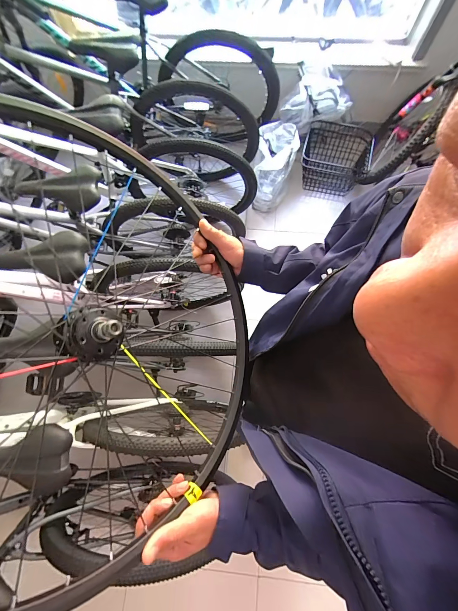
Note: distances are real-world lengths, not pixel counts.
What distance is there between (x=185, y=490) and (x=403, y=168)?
166.7 cm

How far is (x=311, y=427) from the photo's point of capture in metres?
0.308

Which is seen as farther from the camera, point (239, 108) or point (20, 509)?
point (239, 108)

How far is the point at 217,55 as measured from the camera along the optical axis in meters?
1.402

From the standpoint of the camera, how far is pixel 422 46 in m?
1.241

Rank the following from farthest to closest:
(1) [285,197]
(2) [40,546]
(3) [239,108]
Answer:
(1) [285,197] > (3) [239,108] > (2) [40,546]

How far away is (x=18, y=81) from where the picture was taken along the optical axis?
115.2 centimetres

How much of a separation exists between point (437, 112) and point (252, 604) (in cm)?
258.3

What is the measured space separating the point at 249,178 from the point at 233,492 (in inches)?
48.89

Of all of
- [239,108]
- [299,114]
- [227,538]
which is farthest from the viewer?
[299,114]

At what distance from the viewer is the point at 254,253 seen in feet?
1.734

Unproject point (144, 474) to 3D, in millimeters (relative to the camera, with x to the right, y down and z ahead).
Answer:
(-364, 725, 1191)

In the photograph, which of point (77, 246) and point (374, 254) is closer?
point (374, 254)

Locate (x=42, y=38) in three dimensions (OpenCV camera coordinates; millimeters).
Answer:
(-835, -1199, 1246)

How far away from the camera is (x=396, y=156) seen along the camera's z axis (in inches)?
51.71

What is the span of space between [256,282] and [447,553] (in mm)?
441

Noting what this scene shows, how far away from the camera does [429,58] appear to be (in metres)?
1.262

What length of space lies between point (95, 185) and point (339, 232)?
78.6cm

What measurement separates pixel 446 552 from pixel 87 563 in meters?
0.879

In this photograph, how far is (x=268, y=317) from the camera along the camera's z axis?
0.493 metres

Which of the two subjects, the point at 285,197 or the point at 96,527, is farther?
the point at 285,197

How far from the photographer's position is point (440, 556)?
161mm

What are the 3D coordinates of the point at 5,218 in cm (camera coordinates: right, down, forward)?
(-83.6, -32.6, 103.8)
